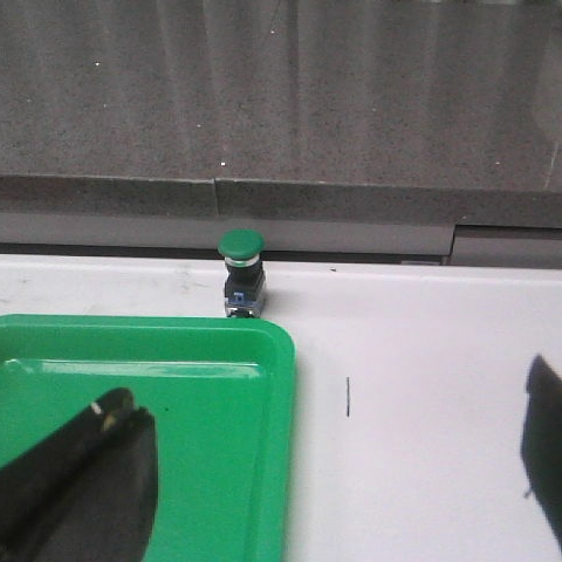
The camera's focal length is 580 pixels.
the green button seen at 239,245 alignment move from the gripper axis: Left: 0.075 meters, down: 0.080 meters.
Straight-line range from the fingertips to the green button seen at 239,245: 0.372 meters.
